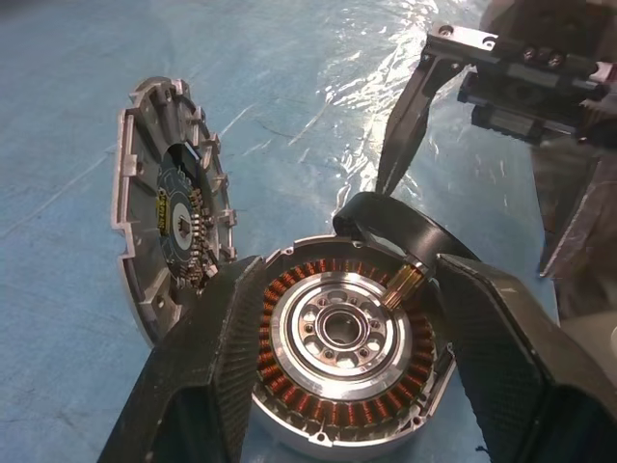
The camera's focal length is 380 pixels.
Q: distance from camera to the spot at pixel x=586, y=21? Answer in m.
A: 0.14
Q: Of the spot at pixel x=154, y=379 and the spot at pixel x=326, y=434, which sits deeper in the scene?
A: spot at pixel x=326, y=434
Q: Estimate depth: the spot at pixel x=417, y=269. Answer in m.
A: 0.16
Q: Estimate the camera's range to the spot at pixel x=601, y=72. Answer in m.
A: 0.15
Q: How far back from the lens is the spot at pixel x=239, y=374? Answer in m.
A: 0.08
Q: What depth does the camera see the spot at pixel x=227, y=14 at? Answer in m.
A: 0.46
